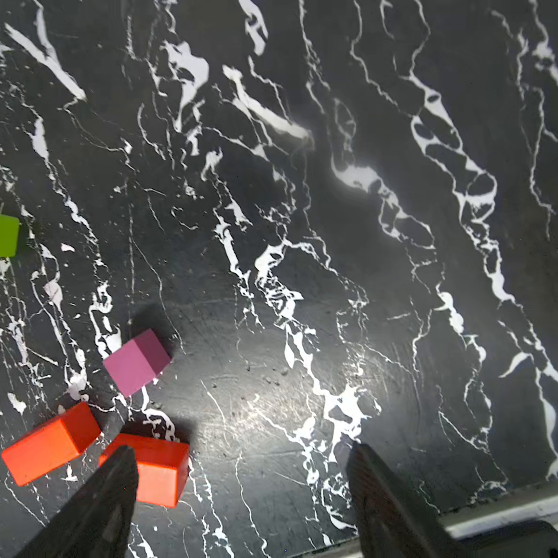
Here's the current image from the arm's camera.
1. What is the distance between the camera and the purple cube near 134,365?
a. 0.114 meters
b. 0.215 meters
b
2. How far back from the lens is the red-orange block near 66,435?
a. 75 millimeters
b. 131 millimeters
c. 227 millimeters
c
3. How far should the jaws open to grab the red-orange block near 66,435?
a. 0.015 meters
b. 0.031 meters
b
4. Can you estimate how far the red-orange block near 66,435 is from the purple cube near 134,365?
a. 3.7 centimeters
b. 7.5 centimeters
b
